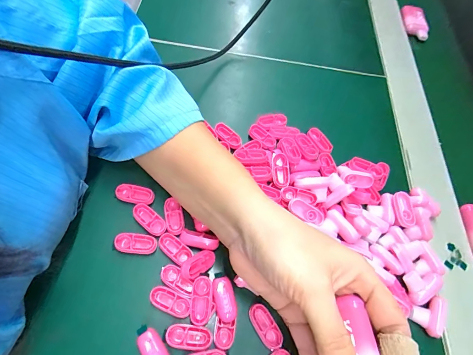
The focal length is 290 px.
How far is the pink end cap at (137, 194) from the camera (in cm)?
26.9
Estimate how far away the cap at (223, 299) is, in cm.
23.0
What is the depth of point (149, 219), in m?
0.26
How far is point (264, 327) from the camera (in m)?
0.23
